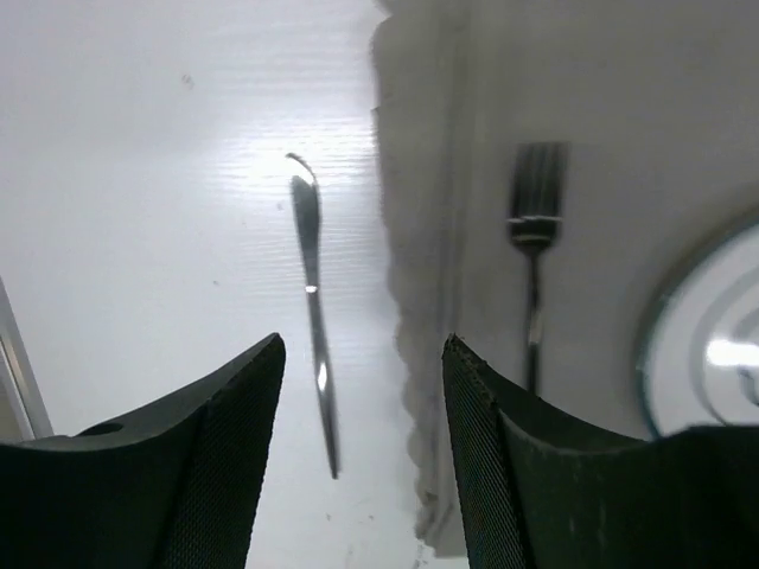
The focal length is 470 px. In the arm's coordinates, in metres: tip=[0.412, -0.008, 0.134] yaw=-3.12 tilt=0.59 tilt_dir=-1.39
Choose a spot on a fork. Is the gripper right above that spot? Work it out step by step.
Fork: pixel (541, 160)
Where the gripper would land: (389, 261)
Error right in the image ≈ 0.075 m
Error up in the image ≈ 0.053 m
Image right, in the arm's axes = (cos(yaw), sin(yaw)) = (cos(-3.12), sin(-3.12)) = (-1.000, -0.022)
Image up, in the arm's axes = (-sin(yaw), cos(yaw)) = (0.022, -1.000)
Move = error right × image right + error up × image up = 0.075 × (-1.000, -0.022) + 0.053 × (0.022, -1.000) = (-0.074, -0.055) m
Target = tip + move = (0.412, -0.008) + (-0.074, -0.055) = (0.338, -0.063) m
Distance to move = √((-0.074)² + (-0.055)²) = 0.092 m
Lined up (within 0.02 m)? 0.092 ≥ 0.02, so no
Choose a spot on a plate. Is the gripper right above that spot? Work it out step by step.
Plate: pixel (700, 350)
Where the gripper would land: (389, 261)
Error right in the image ≈ 0.174 m
Error up in the image ≈ -0.048 m
Image right, in the arm's axes = (cos(yaw), sin(yaw)) = (cos(-3.12), sin(-3.12)) = (-1.000, -0.022)
Image up, in the arm's axes = (-sin(yaw), cos(yaw)) = (0.022, -1.000)
Move = error right × image right + error up × image up = 0.174 × (-1.000, -0.022) + (-0.048) × (0.022, -1.000) = (-0.175, 0.044) m
Target = tip + move = (0.412, -0.008) + (-0.175, 0.044) = (0.237, 0.036) m
Distance to move = √((-0.175)² + 0.044²) = 0.180 m
Lined up (within 0.02 m)? 0.180 ≥ 0.02, so no
